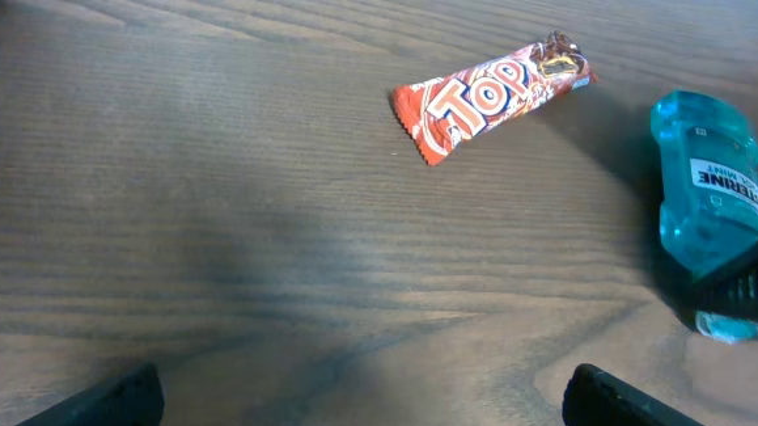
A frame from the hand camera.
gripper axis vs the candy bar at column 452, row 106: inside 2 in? No.
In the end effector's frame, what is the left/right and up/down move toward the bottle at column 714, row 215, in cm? right: 19.7, then down: 2.0
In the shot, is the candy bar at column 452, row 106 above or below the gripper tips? Above.
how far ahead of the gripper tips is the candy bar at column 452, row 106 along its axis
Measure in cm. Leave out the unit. 18.8
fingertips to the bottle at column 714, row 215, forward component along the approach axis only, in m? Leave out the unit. 0.145
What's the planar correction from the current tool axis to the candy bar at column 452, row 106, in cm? right: 5.5, then up: 3.1
